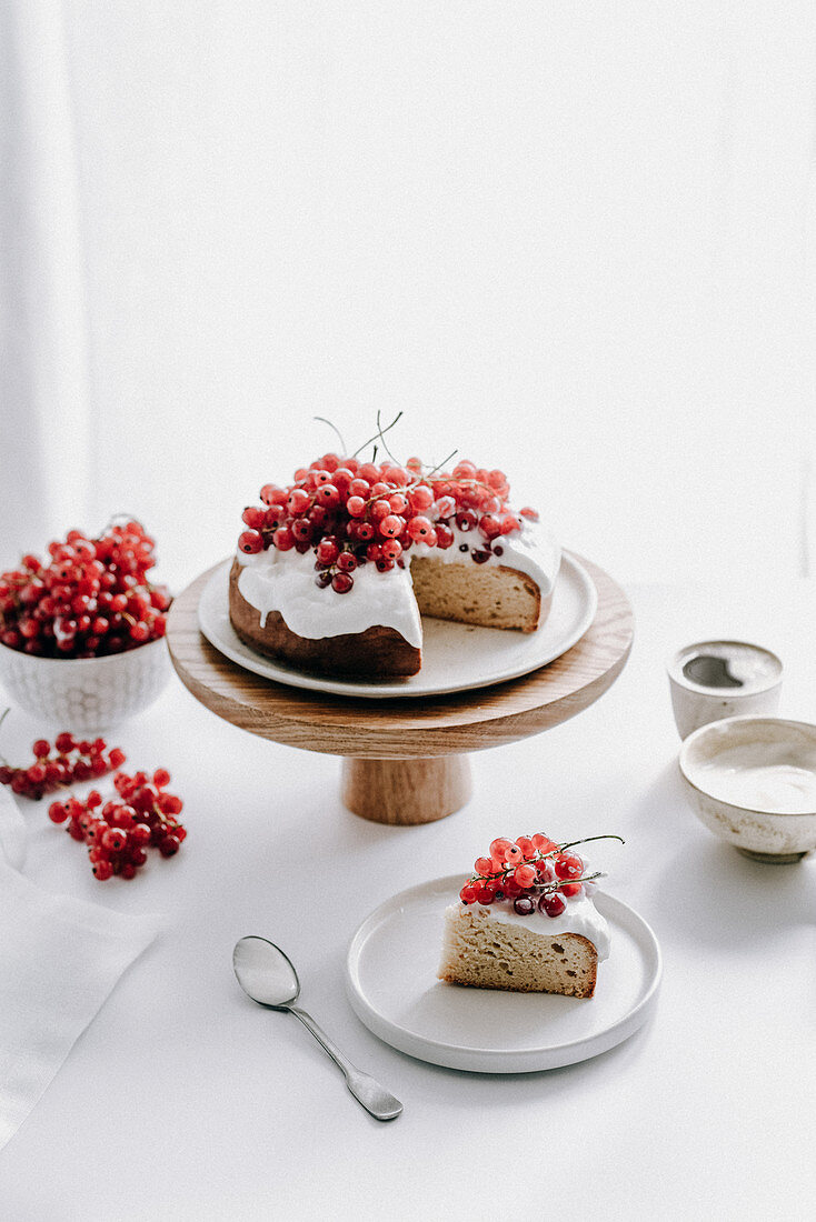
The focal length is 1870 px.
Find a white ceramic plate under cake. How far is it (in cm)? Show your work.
Position in the image: (440, 643)
Opposite edges: (220, 650), (584, 632)
Apparent size = sqrt((584 - 220)**2 + (650 - 632)**2) = 364 px
True size ~ 22.9 cm
Depth = focal length * true size / apparent size = 1870 * 22.9 / 364 = 117.6 cm
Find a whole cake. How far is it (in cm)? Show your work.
Position in the image: (385, 563)
Opposite edges: (230, 583), (553, 541)
Apparent size = sqrt((553 - 230)**2 + (583 - 541)**2) = 326 px
True size ~ 20.2 cm
Depth = focal length * true size / apparent size = 1870 * 20.2 / 326 = 115.9 cm
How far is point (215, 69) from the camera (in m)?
1.540
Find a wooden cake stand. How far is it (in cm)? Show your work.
Position in the image: (406, 730)
Opposite edges: (208, 708), (616, 679)
Apparent size = sqrt((616 - 208)**2 + (708 - 679)**2) = 409 px
True size ~ 24.5 cm
Depth = focal length * true size / apparent size = 1870 * 24.5 / 409 = 112.0 cm
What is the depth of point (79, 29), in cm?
152.6
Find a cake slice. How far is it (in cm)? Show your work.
Position in the image: (526, 921)
Opposite edges: (438, 974), (598, 877)
Apparent size = sqrt((598 - 438)**2 + (974 - 877)**2) = 187 px
True size ~ 10.4 cm
Depth = focal length * true size / apparent size = 1870 * 10.4 / 187 = 104.0 cm
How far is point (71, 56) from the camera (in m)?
1.535
